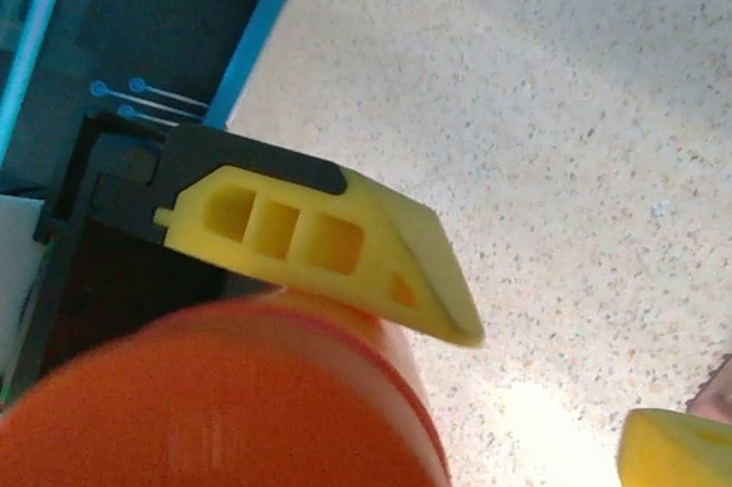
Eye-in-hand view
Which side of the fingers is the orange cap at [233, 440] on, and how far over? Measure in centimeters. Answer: 1.2 cm to the left
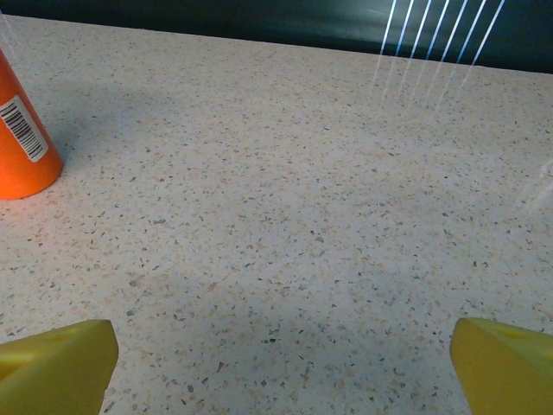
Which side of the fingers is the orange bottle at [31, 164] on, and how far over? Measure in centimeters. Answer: 15.8 cm to the left
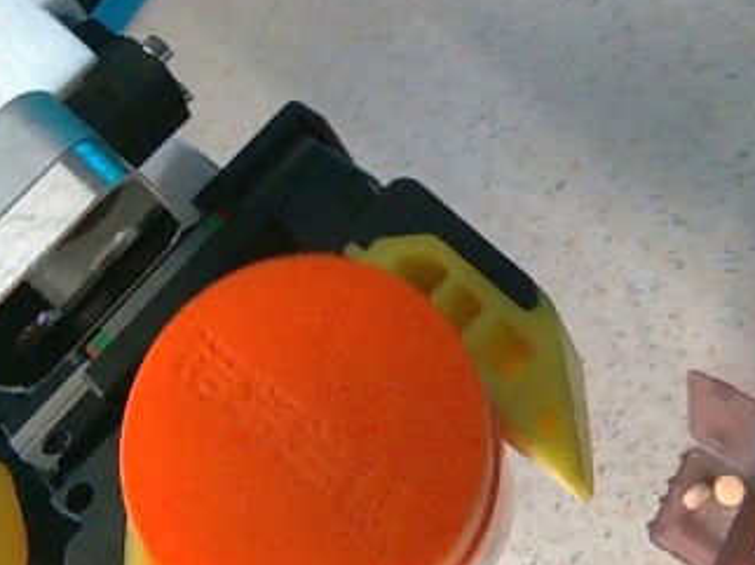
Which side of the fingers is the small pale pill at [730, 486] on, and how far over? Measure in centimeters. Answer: 11.3 cm to the right
